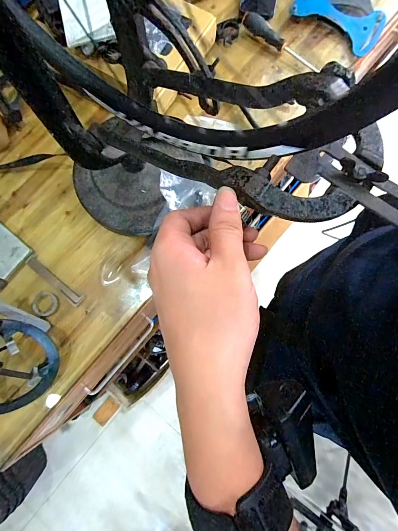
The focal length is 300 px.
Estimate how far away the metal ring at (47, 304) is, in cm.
56.3
